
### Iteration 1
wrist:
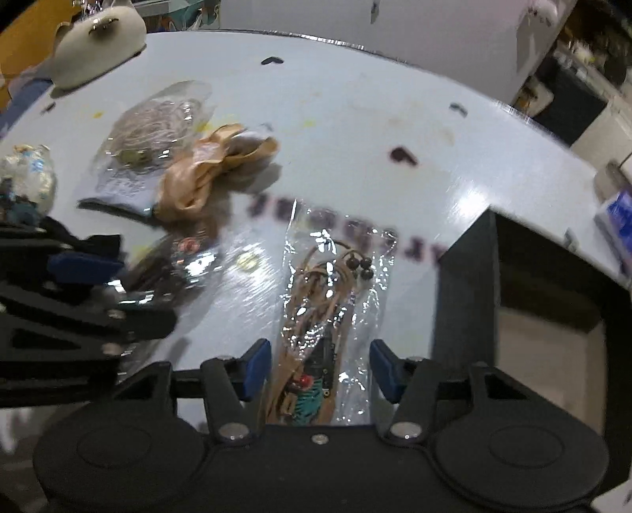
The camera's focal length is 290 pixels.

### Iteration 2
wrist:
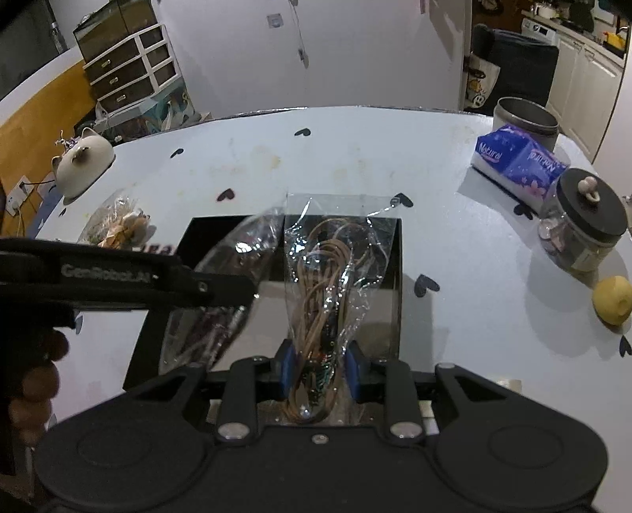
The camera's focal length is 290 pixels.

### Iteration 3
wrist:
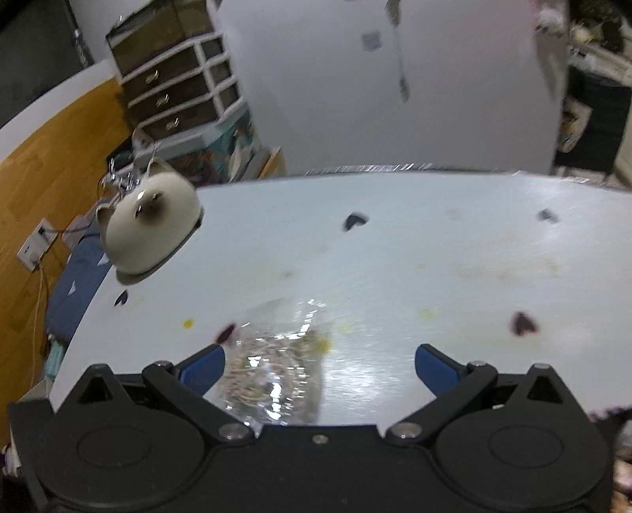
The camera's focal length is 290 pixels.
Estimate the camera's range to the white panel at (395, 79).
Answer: Around 78.6 cm.
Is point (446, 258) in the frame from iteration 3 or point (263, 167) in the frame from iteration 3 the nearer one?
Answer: Point (446, 258) in the frame from iteration 3 is the nearer one.
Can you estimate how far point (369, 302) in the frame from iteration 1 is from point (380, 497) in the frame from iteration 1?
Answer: approx 15.9 cm
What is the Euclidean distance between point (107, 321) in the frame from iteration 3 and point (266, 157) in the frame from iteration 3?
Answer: 89.0 cm or so.
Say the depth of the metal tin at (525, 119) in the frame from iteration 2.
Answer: Its depth is about 33.9 cm.
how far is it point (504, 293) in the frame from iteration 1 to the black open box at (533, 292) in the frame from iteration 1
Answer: 3.1 cm or so.
